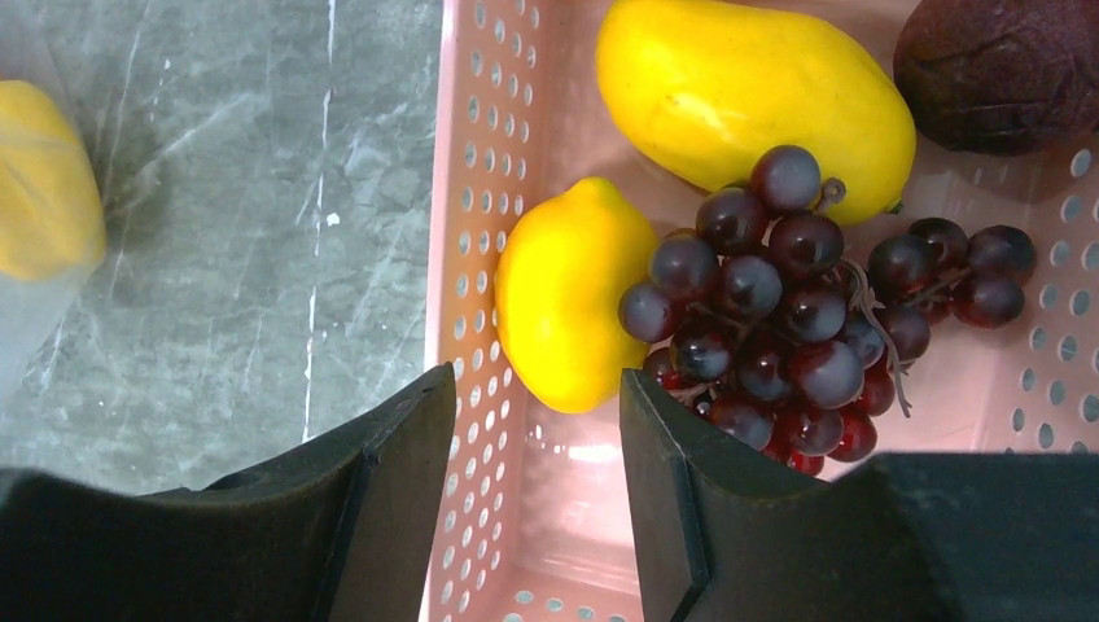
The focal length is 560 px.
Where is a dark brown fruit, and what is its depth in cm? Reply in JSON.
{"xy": [998, 71], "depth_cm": 16.2}
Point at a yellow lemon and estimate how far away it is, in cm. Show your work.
Position in the image: (569, 293)
Edge pixels: (561, 412), (584, 177)
Size in pixels = √((584 − 561)² + (412 − 177)²) = 236 px
Physical size ≈ 8.7 cm
Depth = focal length × physical size ÷ size in pixels = 560 × 8.7 ÷ 236 = 20.6 cm
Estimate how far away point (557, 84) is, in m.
0.24
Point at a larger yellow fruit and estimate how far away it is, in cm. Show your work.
Position in the image: (751, 91)
Edge pixels: (596, 62), (916, 142)
Size in pixels = √((916 − 596)² + (142 − 62)²) = 330 px
Physical size ≈ 10.8 cm
Depth = focal length × physical size ÷ size in pixels = 560 × 10.8 ÷ 330 = 18.3 cm
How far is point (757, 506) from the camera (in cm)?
4.5
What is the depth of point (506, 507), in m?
0.26
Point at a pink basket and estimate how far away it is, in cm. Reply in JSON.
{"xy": [486, 195], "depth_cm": 19.4}
